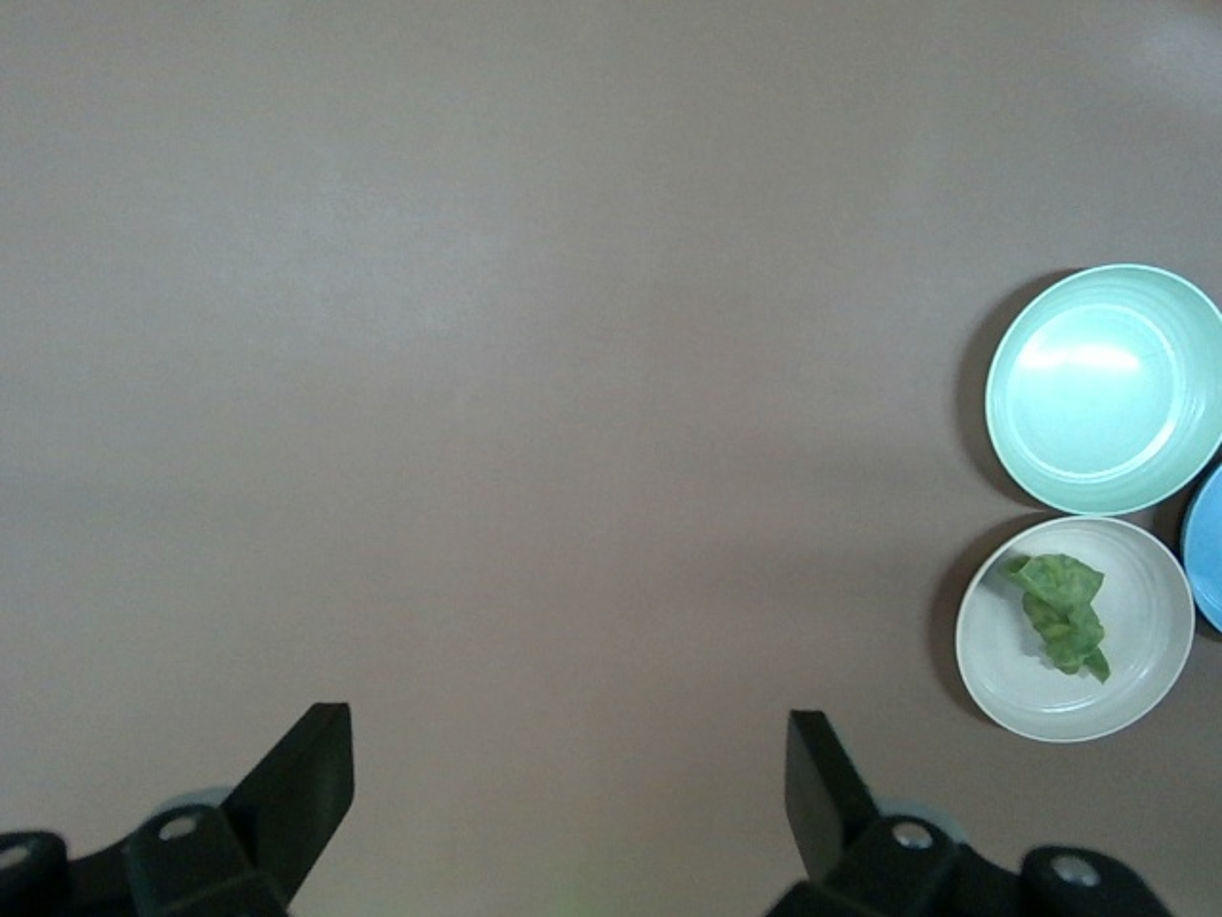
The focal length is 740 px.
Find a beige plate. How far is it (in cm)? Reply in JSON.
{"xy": [1131, 694], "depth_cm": 62.7}
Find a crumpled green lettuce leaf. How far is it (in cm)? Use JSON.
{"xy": [1060, 612], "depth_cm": 60.0}
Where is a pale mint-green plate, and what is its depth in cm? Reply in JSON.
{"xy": [1108, 383], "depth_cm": 59.6}
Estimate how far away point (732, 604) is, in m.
0.63
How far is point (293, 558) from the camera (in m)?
0.63
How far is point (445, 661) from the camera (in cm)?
63.9
